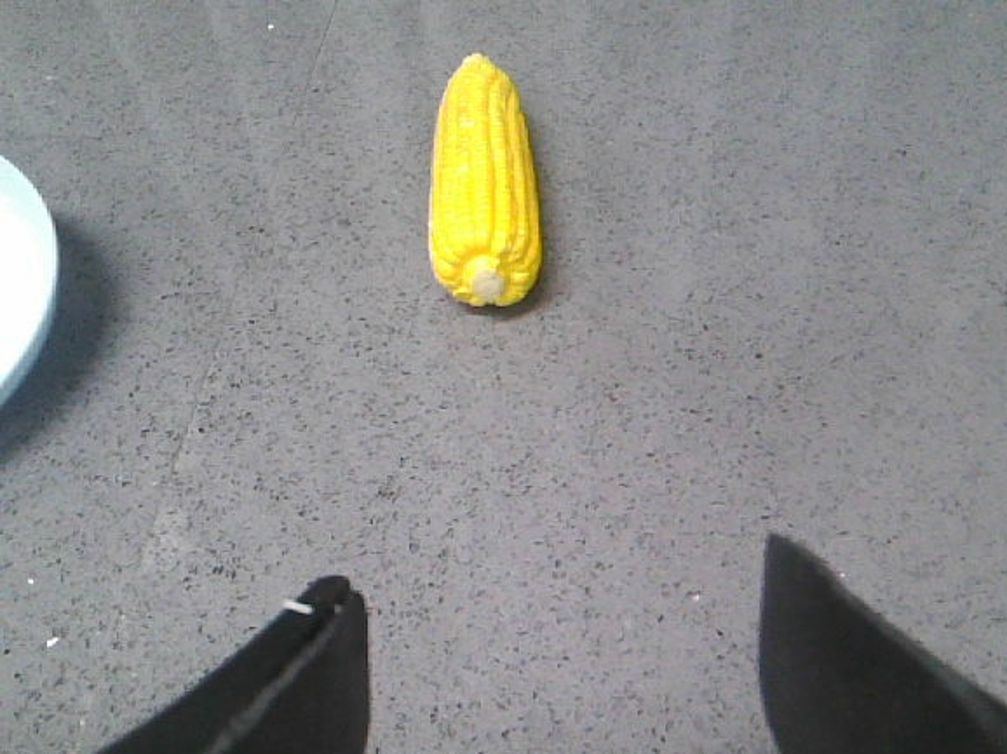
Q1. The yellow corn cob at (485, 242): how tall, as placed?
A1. I'd say 0.047 meters.

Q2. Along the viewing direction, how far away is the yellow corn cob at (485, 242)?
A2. Estimated at 0.358 meters.

